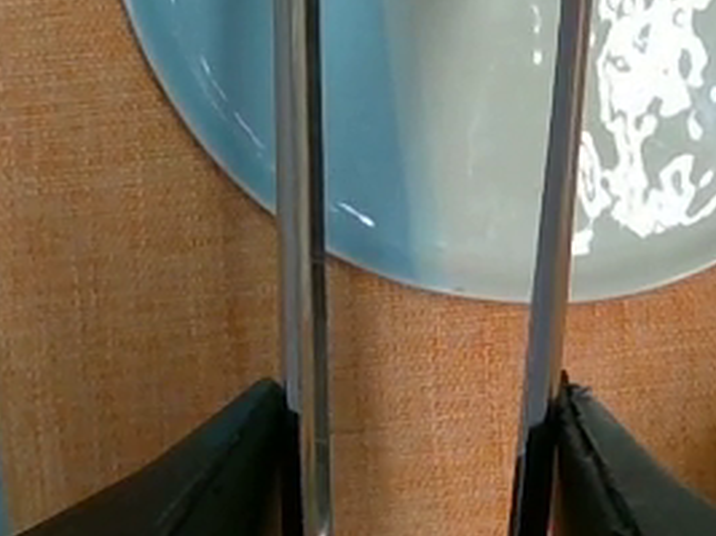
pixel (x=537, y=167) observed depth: 26 cm
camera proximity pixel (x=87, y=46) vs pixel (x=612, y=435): pixel (x=612, y=435)
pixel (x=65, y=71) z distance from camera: 27 cm
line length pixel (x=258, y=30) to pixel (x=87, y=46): 4 cm
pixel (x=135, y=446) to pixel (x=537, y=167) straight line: 13 cm
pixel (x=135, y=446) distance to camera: 28 cm
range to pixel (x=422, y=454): 28 cm
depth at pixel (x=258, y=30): 27 cm
